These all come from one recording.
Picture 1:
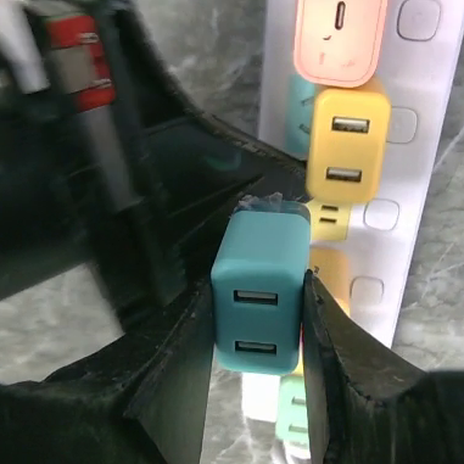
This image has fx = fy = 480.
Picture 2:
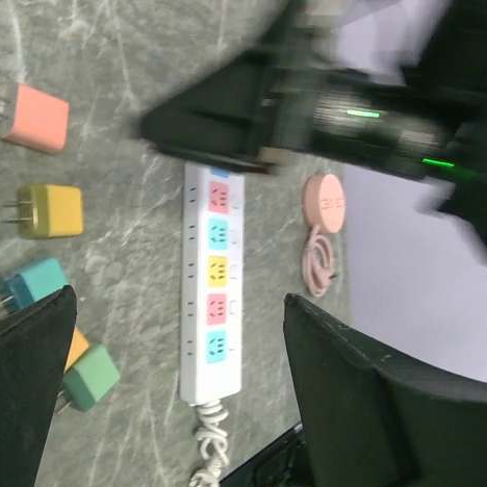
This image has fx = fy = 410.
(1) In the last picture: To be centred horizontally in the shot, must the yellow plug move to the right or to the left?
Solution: right
